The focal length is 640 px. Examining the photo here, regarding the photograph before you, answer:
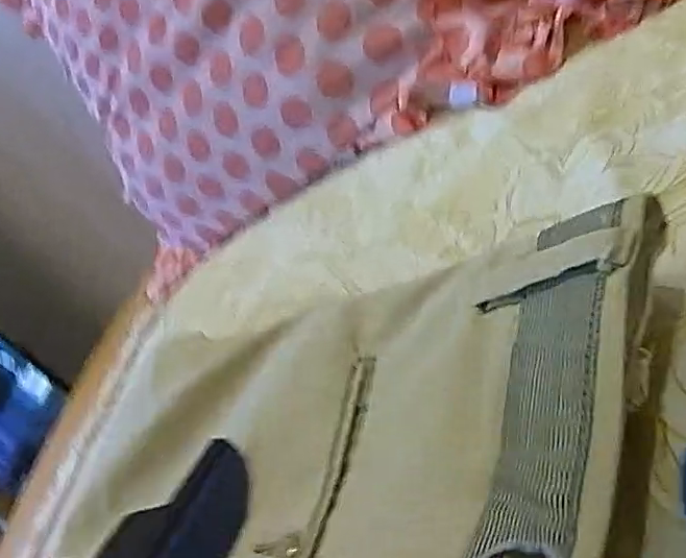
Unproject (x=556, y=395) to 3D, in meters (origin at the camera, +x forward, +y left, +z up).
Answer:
(0.137, -0.047, -0.027)

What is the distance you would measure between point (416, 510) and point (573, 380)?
5.4 cm

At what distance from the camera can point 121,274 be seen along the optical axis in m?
1.006

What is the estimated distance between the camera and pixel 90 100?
0.618 metres

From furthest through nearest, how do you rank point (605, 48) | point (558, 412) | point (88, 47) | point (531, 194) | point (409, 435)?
point (88, 47), point (605, 48), point (531, 194), point (409, 435), point (558, 412)

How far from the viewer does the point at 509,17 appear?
37.7 centimetres

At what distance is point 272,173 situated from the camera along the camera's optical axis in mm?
523

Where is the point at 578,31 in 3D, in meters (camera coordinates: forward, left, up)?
(0.328, -0.129, 0.143)

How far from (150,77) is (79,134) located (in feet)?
1.099

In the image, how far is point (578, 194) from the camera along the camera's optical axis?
0.226 metres

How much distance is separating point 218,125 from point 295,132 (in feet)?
0.262

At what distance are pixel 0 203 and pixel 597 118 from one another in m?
1.035

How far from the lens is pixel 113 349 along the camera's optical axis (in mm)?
712

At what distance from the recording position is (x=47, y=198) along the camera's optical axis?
3.098 feet

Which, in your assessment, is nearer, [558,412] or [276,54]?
[558,412]

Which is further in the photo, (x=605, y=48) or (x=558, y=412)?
(x=605, y=48)

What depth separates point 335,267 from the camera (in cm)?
34.9

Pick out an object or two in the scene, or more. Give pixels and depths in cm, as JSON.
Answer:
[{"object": "grey elastic waistband", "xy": [523, 519], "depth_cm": 12.3}, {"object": "pants", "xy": [409, 457], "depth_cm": 17.2}]
